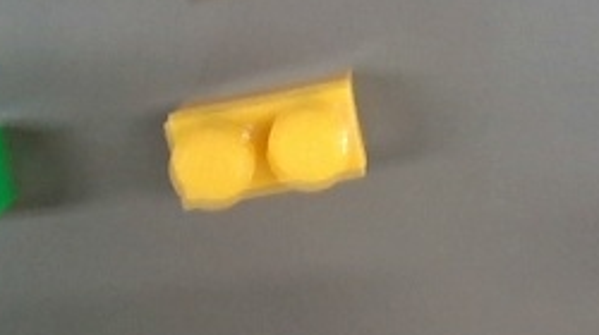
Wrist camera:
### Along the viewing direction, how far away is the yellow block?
Depth: 29.5 cm.

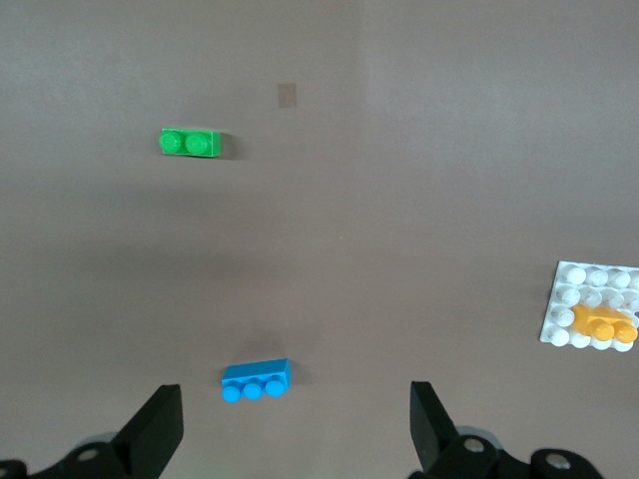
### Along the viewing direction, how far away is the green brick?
Depth: 48.1 cm.

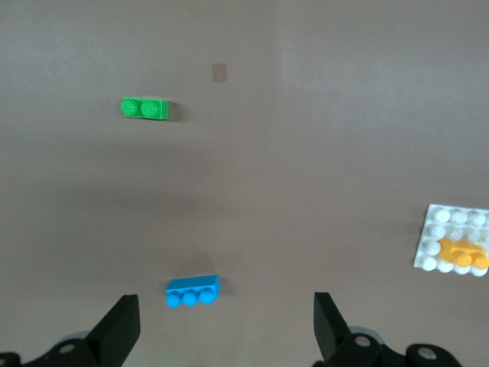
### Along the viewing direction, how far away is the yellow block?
Depth: 50.8 cm.

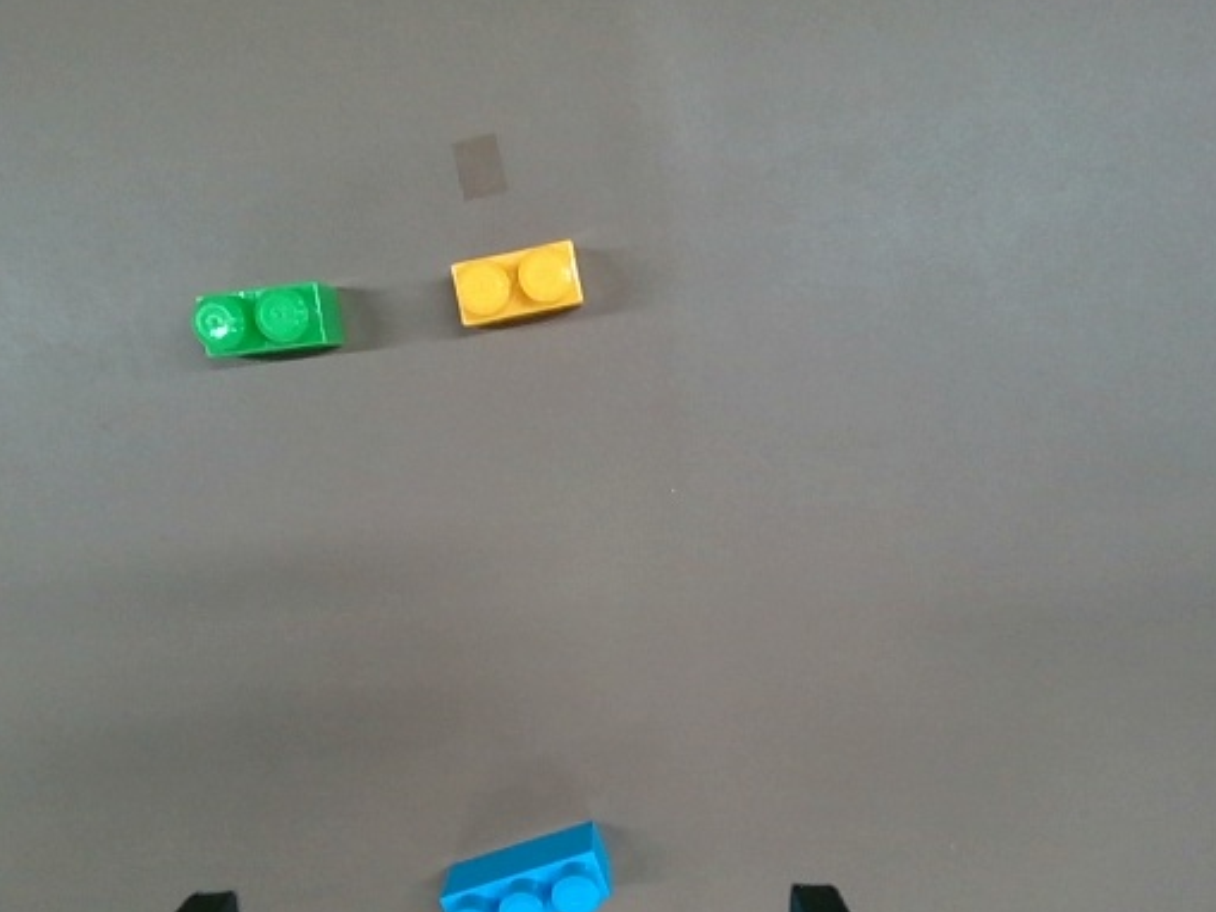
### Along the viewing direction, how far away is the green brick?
Depth: 46.1 cm.

